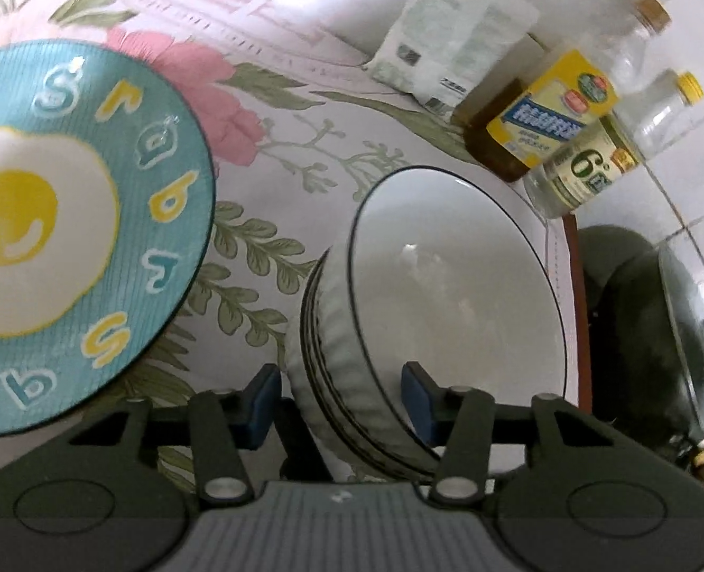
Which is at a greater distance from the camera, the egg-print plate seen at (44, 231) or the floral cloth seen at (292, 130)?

the floral cloth

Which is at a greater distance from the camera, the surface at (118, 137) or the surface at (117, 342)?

the surface at (118, 137)

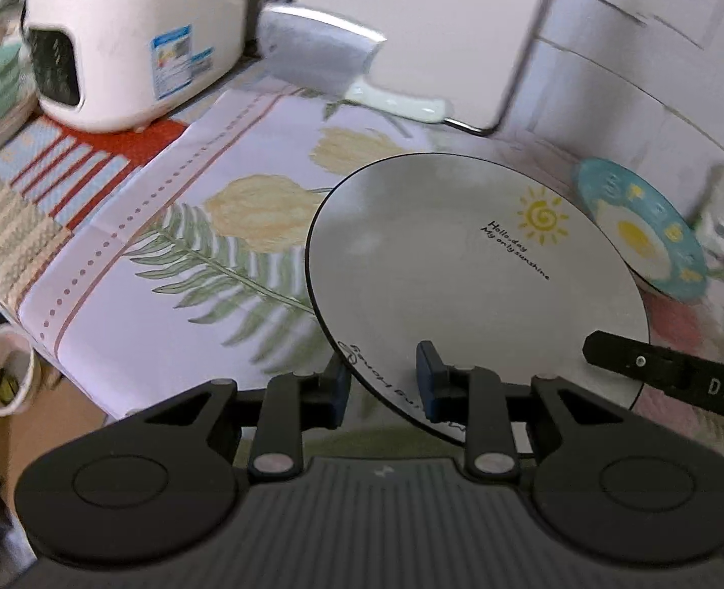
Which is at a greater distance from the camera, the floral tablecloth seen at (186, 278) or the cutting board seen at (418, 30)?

the cutting board

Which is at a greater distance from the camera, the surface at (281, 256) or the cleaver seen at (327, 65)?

the cleaver seen at (327, 65)

